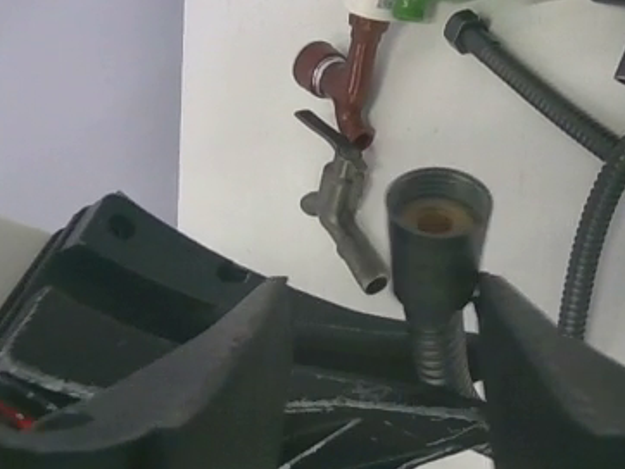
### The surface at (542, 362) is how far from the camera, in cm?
9.2 cm

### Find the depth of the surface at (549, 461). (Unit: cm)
8.1 cm

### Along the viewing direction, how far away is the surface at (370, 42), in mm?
442 mm

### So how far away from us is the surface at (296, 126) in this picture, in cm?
56.3 cm

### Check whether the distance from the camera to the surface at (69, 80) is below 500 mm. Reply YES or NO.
NO

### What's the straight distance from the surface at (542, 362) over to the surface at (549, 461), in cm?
1.5 cm

